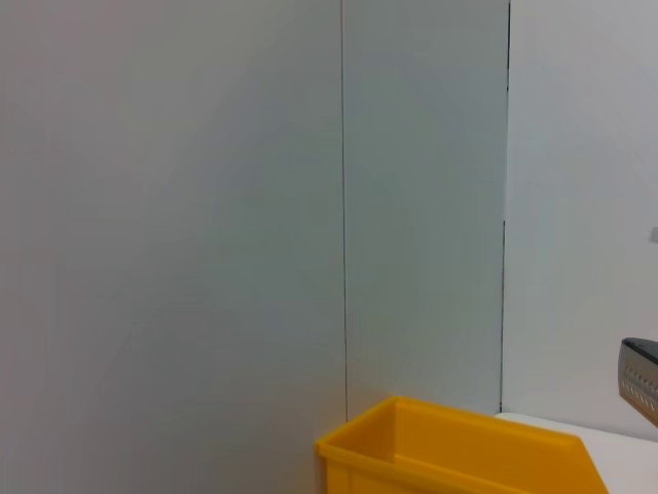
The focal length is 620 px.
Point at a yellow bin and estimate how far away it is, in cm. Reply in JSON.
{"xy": [407, 447], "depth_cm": 63.0}
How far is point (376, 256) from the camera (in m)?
0.600
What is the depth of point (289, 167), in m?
0.480
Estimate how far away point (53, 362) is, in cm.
33.3
